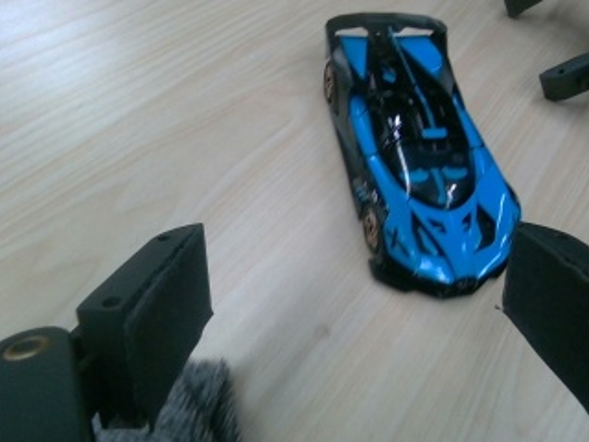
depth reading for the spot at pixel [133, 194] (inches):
7.2
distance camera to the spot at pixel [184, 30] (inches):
9.5
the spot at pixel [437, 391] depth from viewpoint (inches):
6.0
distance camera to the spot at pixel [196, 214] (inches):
7.1
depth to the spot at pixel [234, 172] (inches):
7.6
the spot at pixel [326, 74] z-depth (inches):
8.5
